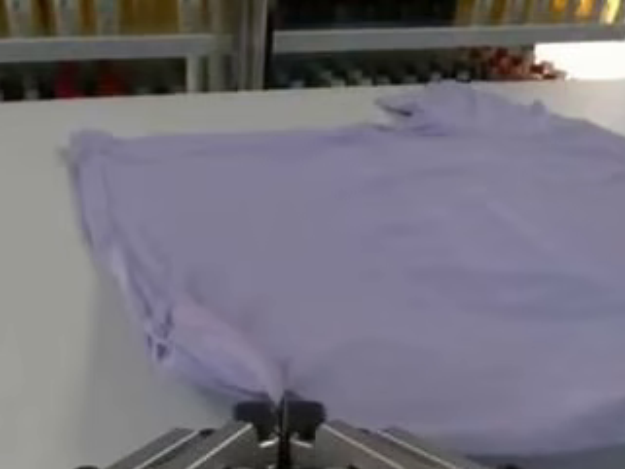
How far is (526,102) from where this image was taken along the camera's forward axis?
78.4 cm

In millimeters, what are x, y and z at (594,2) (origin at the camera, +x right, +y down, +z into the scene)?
(605, -501, 1484)

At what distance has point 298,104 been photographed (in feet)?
2.28

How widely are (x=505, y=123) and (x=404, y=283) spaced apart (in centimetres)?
34.0

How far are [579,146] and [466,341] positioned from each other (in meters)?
0.36

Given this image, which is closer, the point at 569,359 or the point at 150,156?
the point at 569,359

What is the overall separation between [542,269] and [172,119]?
36.4 centimetres

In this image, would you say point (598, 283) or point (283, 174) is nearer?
point (598, 283)

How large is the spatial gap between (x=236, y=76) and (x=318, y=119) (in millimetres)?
540

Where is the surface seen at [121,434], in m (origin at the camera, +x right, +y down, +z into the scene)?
(-0.090, 0.095, 0.292)

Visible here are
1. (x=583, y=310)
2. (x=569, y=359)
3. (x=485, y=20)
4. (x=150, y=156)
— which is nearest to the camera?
(x=569, y=359)

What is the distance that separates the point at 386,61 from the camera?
157.3 cm

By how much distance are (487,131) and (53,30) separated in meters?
0.79

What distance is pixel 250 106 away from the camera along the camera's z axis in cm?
67.4

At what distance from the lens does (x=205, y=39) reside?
1.16m

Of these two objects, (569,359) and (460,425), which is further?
(569,359)

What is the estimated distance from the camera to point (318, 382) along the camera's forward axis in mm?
331

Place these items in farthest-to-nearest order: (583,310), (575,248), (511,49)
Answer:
(511,49), (575,248), (583,310)

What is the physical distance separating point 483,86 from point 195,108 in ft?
1.22

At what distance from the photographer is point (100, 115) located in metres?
0.61

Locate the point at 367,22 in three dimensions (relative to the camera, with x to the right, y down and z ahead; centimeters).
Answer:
(10.4, -42.2, 131.6)

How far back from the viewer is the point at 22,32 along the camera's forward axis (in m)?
1.06

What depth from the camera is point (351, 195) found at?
0.52 meters
